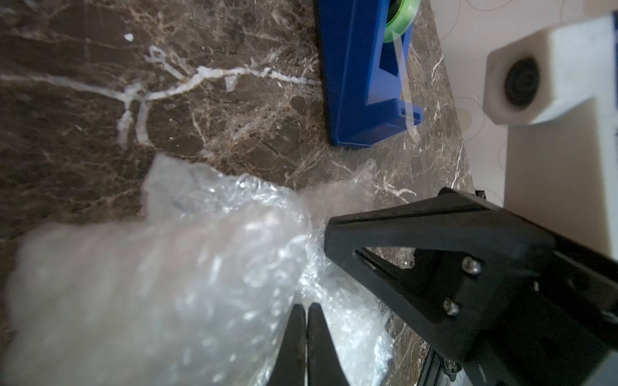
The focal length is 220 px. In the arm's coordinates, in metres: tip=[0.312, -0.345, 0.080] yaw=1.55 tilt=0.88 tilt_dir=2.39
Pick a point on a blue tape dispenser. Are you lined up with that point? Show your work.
Blue tape dispenser: pixel (360, 84)
Spot straight below the gripper: (245, 284)
Gap right in the picture ≈ 0.073 m
Gap up in the picture ≈ 0.143 m
Picture right, in the arm's axes = (cos(yaw), sin(yaw)) = (cos(1.55), sin(1.55)) = (0.021, 1.000)
Picture up, in the arm's axes = (-sin(yaw), cos(yaw)) = (-1.000, 0.021)
Move = gap right × picture right + gap up × picture up = 0.073 × (0.021, 1.000) + 0.143 × (-1.000, 0.021) = (-0.141, 0.076) m
Target = tip + move = (0.312, -0.345) + (-0.141, 0.076) = (0.171, -0.269) m
Distance to move = √((-0.141)² + 0.076²) = 0.160 m
Lined up (within 0.02 m)? 0.160 ≥ 0.02, so no
